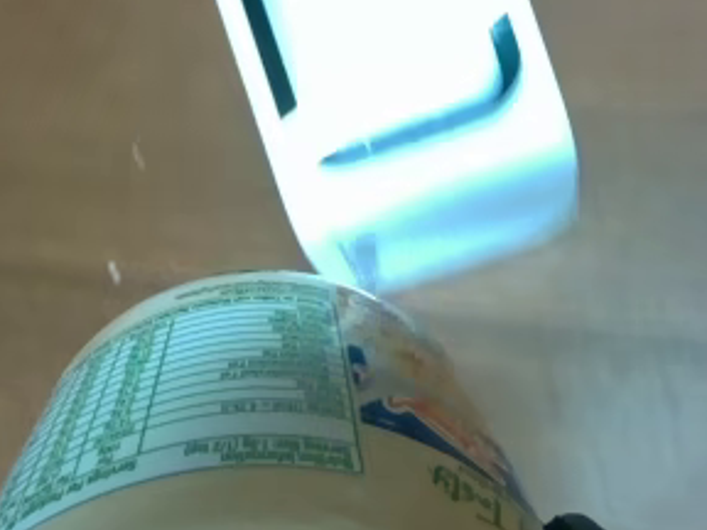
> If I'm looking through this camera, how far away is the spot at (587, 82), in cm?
31.1cm
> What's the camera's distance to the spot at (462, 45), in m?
0.243m
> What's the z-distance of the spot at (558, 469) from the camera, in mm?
272mm
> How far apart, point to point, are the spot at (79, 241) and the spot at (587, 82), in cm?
21.6cm
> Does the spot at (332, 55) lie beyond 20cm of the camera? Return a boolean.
True
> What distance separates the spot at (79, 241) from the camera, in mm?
335mm
